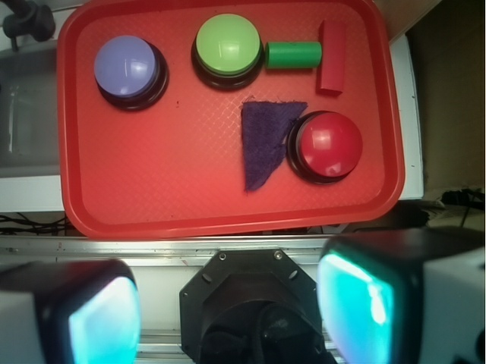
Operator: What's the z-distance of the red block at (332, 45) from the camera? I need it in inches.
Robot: The camera is 11.6 in from the red block at (332, 45).
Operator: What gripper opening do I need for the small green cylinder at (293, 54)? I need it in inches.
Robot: Somewhere near 1.2 in.
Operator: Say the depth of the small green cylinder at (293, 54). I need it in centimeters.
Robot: I'd estimate 28.6 cm.
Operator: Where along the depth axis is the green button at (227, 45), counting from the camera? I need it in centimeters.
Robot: The camera is 27.6 cm from the green button at (227, 45).
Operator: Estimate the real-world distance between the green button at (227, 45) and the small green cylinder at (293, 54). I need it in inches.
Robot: Roughly 3.1 in in a straight line.
